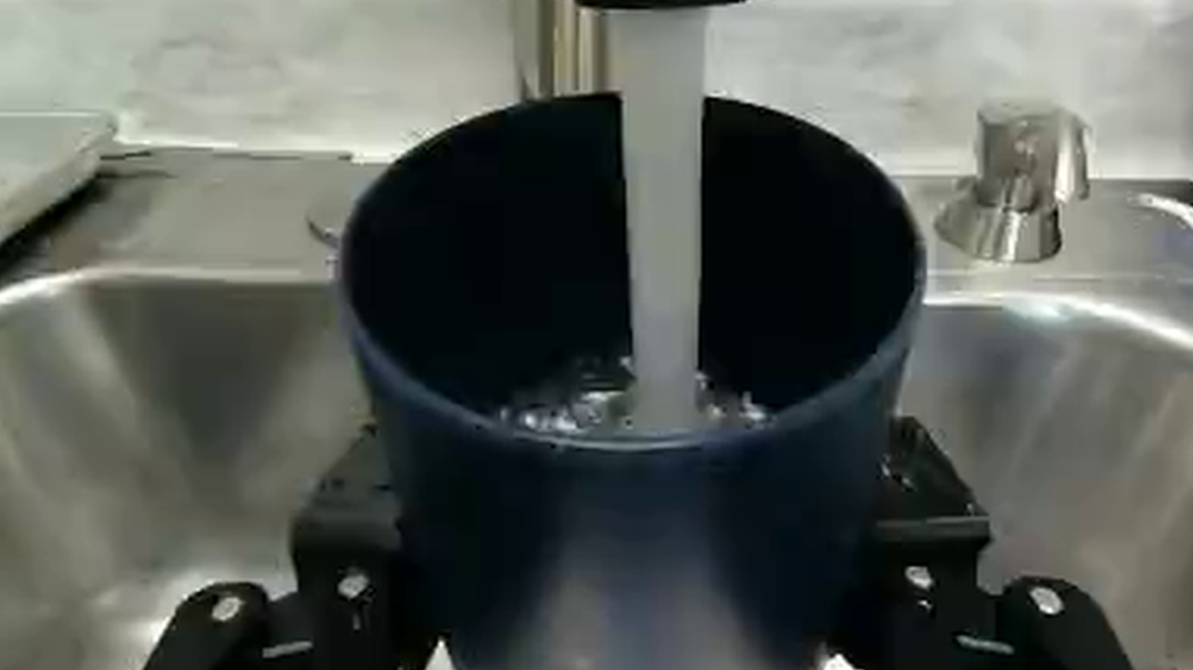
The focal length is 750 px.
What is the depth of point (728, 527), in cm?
7.8
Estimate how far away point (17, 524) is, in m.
0.325
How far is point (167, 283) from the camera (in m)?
0.337
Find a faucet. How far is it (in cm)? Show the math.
Position in the image: (1000, 214)
Endpoints: (993, 257), (1051, 105)
Apparent size = √((1051 - 993)² + (257 - 105)²) = 163 px
Actual size ≈ 6.9 cm
Depth = focal length × actual size / apparent size = 750 × 6.9 / 163 = 31.7 cm
